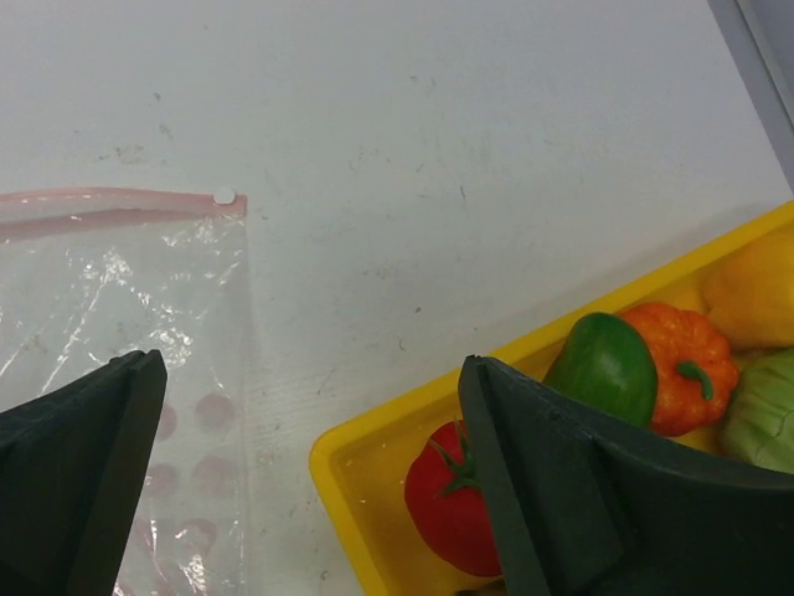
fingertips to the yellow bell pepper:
32 centimetres
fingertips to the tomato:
18 centimetres
